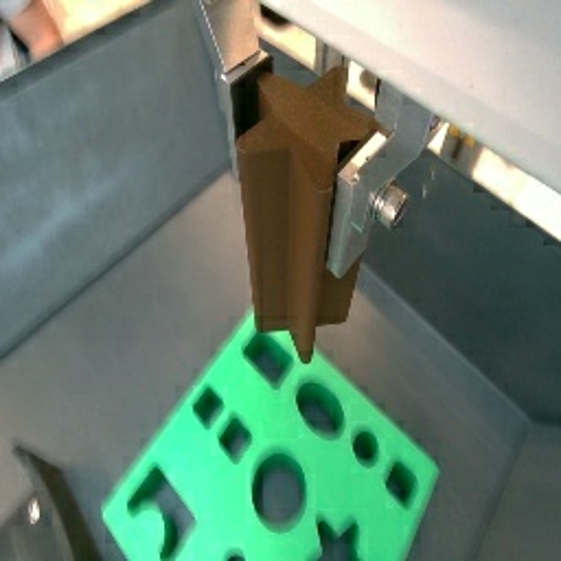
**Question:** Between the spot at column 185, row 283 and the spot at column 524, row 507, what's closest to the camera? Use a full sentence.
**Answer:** From the camera's viewpoint, the closer of the spot at column 185, row 283 and the spot at column 524, row 507 is the spot at column 524, row 507.

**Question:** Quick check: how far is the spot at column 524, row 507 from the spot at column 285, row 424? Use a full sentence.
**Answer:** The segment joining the spot at column 524, row 507 and the spot at column 285, row 424 has a length of 24.6 cm.

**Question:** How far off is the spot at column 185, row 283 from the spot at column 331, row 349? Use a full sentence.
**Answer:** The actual distance between the spot at column 331, row 349 and the spot at column 185, row 283 is close to 22.0 cm.

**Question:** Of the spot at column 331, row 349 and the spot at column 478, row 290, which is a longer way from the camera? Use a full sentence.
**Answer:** Comparing the spot at column 478, row 290 and the spot at column 331, row 349, the more distant object is the spot at column 331, row 349.

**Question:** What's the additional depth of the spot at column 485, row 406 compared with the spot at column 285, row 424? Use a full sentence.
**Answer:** Along the optical axis, the spot at column 485, row 406 is offset behind the spot at column 285, row 424 by 5.5 cm.

